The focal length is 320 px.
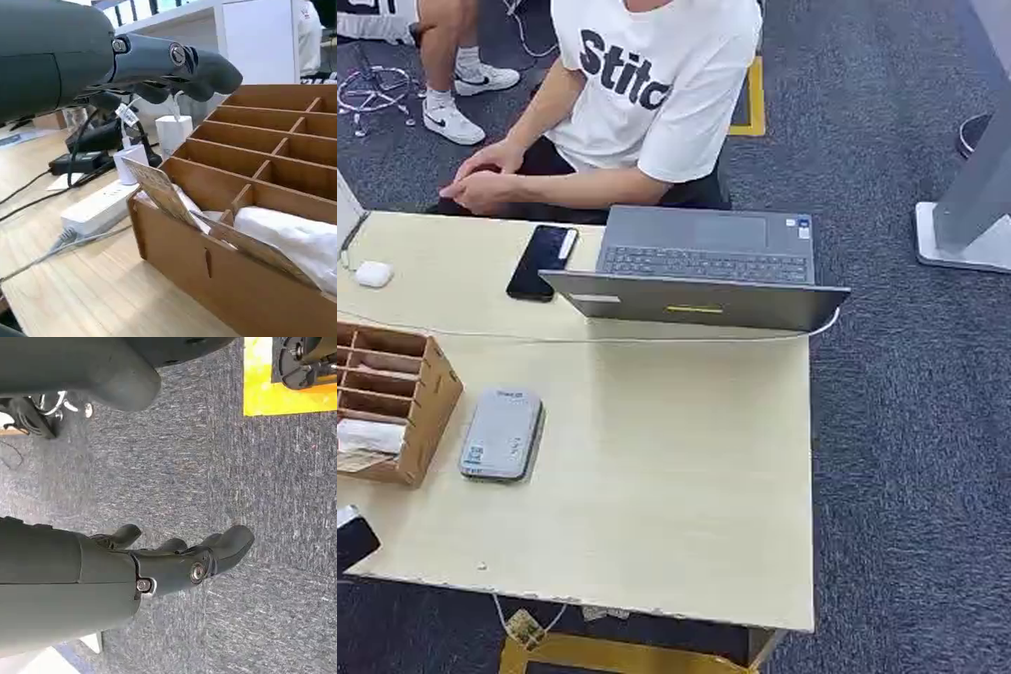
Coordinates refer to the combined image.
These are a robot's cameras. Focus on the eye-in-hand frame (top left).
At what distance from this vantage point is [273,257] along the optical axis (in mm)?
165

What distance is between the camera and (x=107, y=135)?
59.7 cm

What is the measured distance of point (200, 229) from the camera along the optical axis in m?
0.216

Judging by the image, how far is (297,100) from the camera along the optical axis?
0.917 ft

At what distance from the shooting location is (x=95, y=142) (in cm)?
60.0

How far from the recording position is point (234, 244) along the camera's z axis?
19.4cm

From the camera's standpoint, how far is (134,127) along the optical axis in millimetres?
472

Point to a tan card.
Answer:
(165, 194)

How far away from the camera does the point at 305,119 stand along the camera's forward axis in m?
0.255
